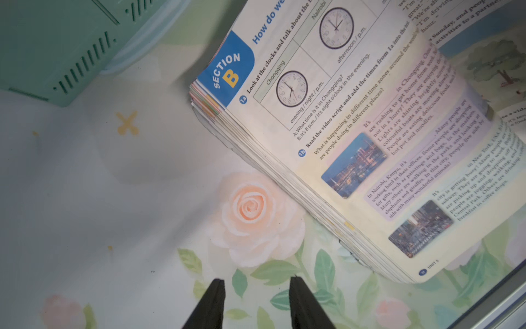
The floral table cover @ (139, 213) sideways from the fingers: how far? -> Left 114 mm.
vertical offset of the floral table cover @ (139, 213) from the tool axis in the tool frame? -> Down 27 mm.
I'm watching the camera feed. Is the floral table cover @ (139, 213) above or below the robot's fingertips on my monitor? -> Above.
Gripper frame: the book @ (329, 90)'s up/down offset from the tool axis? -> Up 74 mm.
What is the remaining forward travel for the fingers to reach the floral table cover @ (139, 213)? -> ~76 mm.
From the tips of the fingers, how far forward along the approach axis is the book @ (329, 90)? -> ~84 mm.
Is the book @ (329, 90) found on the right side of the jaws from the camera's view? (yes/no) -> Yes.
